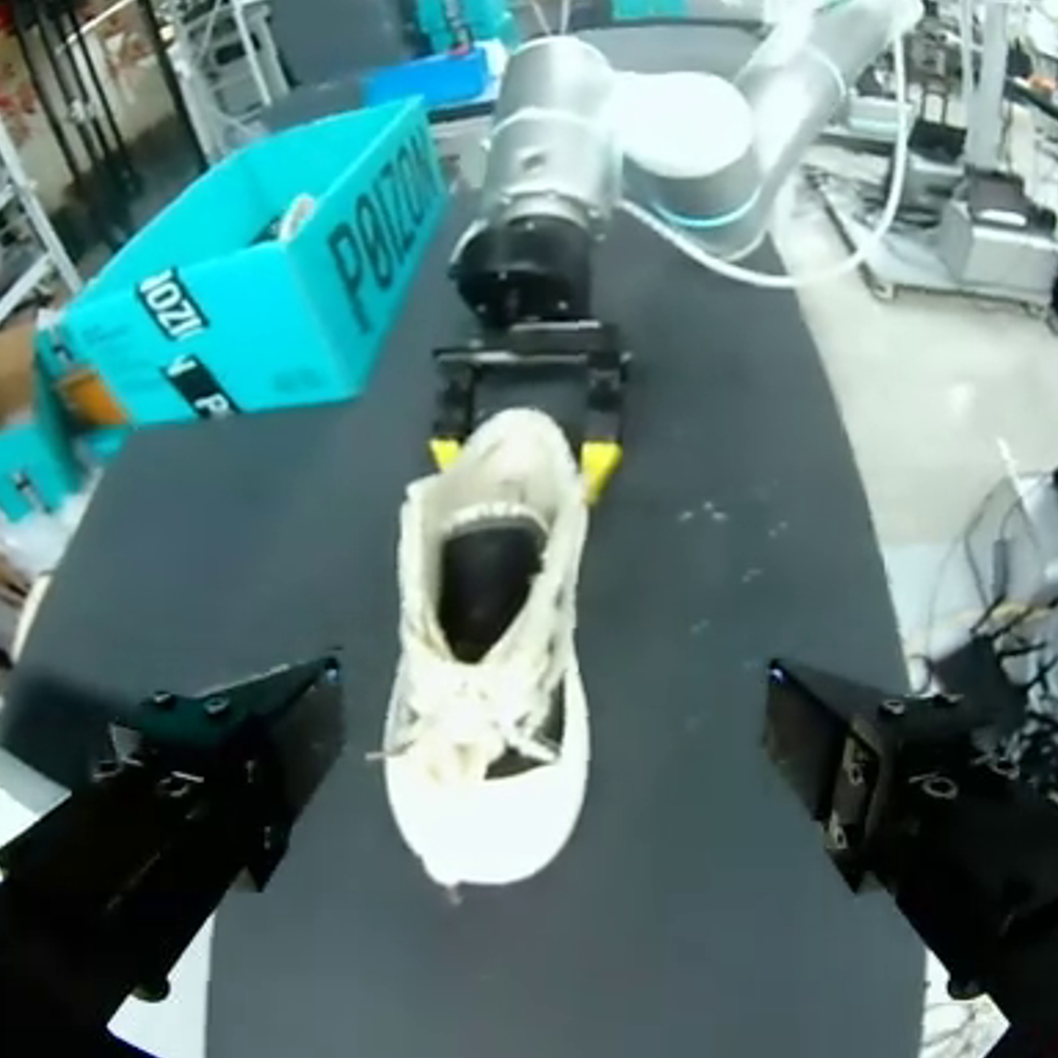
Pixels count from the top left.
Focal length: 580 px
Q1. How wide must the gripper open to fit around the shoe seen at [489, 714] (centimetres)?
A1. 7.4 cm

Q2. depth from camera for the shoe seen at [489, 714]
Answer in centimetres.
A2. 21.9 cm

